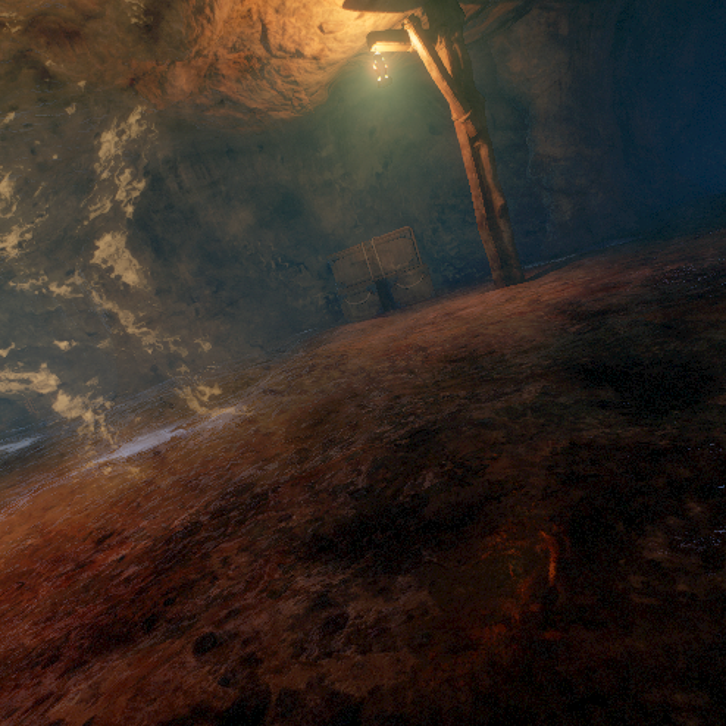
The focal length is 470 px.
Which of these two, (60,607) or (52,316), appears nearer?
(60,607)

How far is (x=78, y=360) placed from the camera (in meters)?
16.8

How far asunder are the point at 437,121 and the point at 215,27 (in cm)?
780

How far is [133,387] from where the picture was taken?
12.8 meters

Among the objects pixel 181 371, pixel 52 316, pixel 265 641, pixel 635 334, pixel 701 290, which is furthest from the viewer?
pixel 52 316

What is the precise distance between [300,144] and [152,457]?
37.1 ft

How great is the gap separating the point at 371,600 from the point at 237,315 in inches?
536

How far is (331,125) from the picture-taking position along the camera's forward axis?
43.2ft

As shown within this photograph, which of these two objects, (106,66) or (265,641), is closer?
(265,641)

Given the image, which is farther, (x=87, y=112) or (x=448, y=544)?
(x=87, y=112)

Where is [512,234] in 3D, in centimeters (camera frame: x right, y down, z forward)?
(256, -218, 819)

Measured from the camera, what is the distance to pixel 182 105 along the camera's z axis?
9023 millimetres

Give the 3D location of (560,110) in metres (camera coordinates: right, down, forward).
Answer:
(4.34, -5.51, 10.63)

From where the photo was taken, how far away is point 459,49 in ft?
25.2

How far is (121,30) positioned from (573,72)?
886cm

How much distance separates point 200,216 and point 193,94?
16.7ft

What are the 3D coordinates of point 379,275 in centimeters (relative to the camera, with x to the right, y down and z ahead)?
(40, -203, 1119)

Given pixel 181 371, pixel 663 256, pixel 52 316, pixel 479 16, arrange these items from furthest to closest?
1. pixel 52 316
2. pixel 181 371
3. pixel 479 16
4. pixel 663 256

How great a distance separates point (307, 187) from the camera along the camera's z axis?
550 inches

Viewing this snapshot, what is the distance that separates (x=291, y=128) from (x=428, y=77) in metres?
3.63

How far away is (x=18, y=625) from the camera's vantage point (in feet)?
6.95

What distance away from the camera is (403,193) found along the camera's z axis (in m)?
14.2

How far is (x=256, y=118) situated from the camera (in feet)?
32.1
